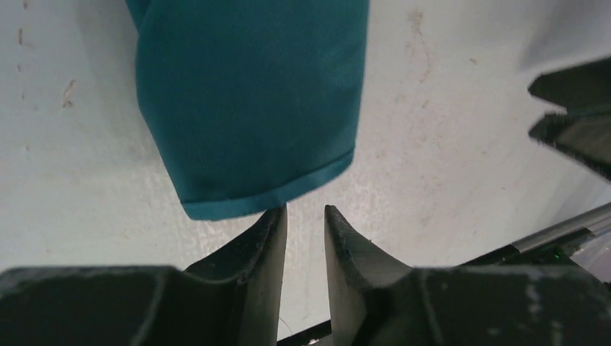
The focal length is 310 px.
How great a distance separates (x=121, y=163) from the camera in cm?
13.3

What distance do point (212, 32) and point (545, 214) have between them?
44.8 centimetres

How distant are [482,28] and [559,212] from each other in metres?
0.353

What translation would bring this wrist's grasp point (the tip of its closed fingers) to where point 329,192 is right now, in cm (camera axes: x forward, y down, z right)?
(4.9, -0.6, 1.6)

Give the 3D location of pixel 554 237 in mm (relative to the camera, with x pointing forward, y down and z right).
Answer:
(439, 91, 354)

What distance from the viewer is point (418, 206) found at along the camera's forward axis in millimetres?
252

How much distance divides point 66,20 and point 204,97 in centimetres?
4.9

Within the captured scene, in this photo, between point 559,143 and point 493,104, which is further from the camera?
point 493,104

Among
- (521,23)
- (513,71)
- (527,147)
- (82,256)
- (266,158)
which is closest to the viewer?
(266,158)

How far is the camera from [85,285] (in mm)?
33

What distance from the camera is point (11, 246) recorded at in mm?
134

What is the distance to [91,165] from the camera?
0.128 meters

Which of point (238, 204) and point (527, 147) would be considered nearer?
point (238, 204)

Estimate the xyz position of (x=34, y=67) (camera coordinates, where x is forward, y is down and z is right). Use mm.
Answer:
(103, -36, -92)

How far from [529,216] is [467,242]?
0.325ft

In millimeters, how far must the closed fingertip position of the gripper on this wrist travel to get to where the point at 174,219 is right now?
69

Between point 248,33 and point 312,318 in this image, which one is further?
point 312,318

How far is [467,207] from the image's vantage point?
11.34 inches

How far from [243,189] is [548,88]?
0.201m

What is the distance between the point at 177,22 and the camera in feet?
0.325

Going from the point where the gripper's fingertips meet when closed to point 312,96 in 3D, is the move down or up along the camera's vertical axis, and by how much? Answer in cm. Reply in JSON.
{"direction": "up", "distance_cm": 4.7}

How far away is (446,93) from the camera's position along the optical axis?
190 millimetres

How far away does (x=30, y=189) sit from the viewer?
0.124 metres

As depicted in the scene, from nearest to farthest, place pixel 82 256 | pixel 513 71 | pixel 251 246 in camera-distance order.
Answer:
1. pixel 251 246
2. pixel 82 256
3. pixel 513 71

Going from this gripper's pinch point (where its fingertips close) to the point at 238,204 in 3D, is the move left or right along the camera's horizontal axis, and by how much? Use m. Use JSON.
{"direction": "left", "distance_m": 0.026}

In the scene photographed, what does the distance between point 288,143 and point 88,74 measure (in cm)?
7.6

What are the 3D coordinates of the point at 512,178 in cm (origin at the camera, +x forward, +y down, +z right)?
(29.2, 0.4, 19.5)
